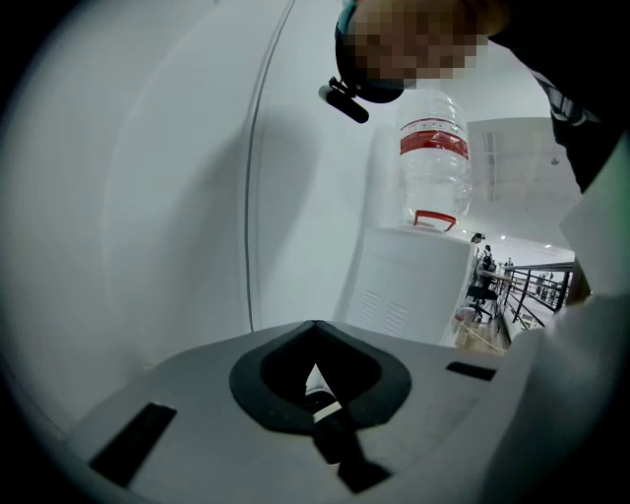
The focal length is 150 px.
- Which one is closer up, the surface at column 190, row 208 or the surface at column 407, row 321?
= surface at column 190, row 208
- Please identify which of the surface at column 401, row 335 and the surface at column 387, row 150 is nearest the camera.
= surface at column 401, row 335
- From where this photo was taken, how far away is the surface at column 248, row 147? (in mm) Leave out the unit.
= 227
- Distance from camera to the surface at column 299, row 248: does it exceed 800 mm? (yes/no)
= No.
- Depth estimate for the surface at column 181, row 222, please. (in mm) Leave out the unit.
= 198
- What's the straight distance from the surface at column 181, row 222 over to the surface at column 401, row 335? (in mm) Leave out the unit.
= 514
